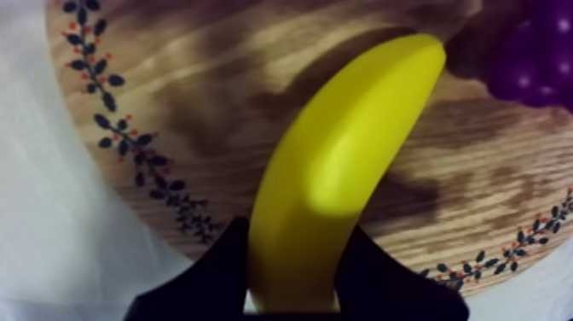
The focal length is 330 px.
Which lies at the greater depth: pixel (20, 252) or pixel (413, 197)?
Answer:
pixel (20, 252)
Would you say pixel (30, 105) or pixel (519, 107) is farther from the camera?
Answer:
pixel (30, 105)
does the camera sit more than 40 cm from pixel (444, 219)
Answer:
no
